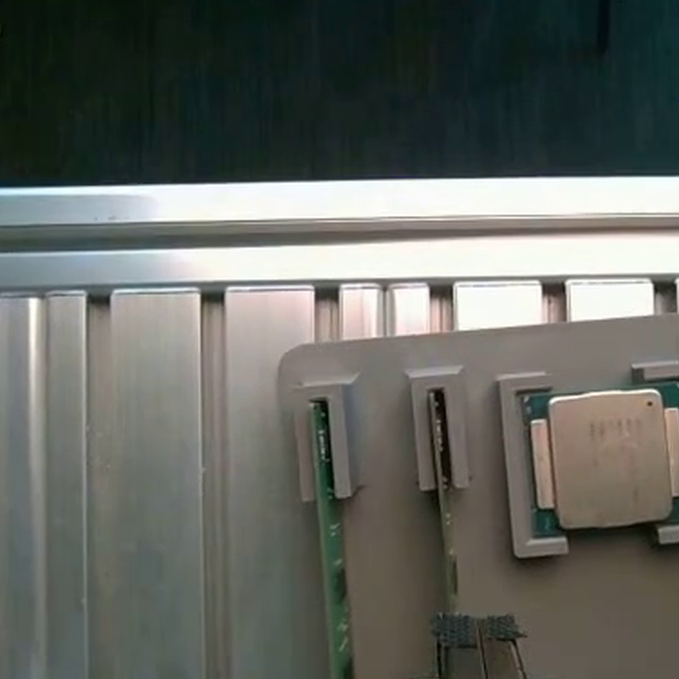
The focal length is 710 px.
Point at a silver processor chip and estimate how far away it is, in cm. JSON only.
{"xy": [607, 434], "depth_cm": 22.9}
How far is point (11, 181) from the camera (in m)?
1.082
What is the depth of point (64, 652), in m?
0.241
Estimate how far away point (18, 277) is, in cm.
24.6
